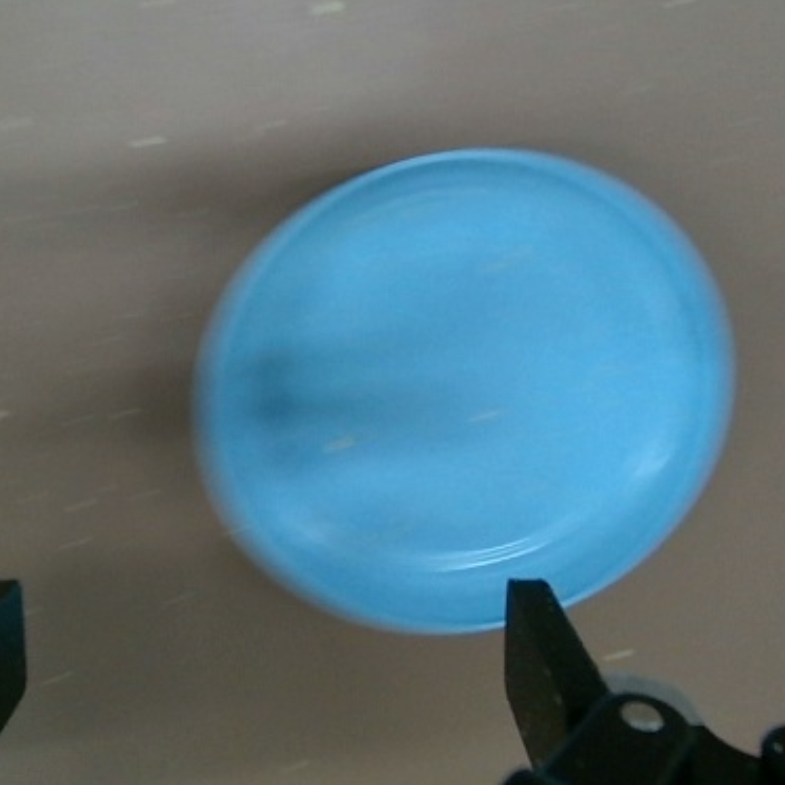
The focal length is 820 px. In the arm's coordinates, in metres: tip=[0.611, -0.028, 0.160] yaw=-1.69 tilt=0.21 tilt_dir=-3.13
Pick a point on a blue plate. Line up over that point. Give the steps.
Blue plate: at (469, 364)
Spot straight below the gripper: (279, 330)
Gap right in the picture ≈ 0.075 m
Gap up in the picture ≈ -0.018 m
Picture right, in the arm's axes = (cos(yaw), sin(yaw)) = (cos(-1.69), sin(-1.69)) = (-0.119, -0.993)
Picture up, in the arm's axes = (-sin(yaw), cos(yaw)) = (0.993, -0.119)
Move = gap right × picture right + gap up × picture up = 0.075 × (-0.119, -0.993) + (-0.018) × (0.993, -0.119) = (-0.027, -0.072) m
Target = tip + move = (0.611, -0.028) + (-0.027, -0.072) = (0.584, -0.100) m
Distance to move = √((-0.027)² + (-0.072)²) = 0.077 m
Lined up already (within 0.02 m)? 0.077 ≥ 0.02, so no
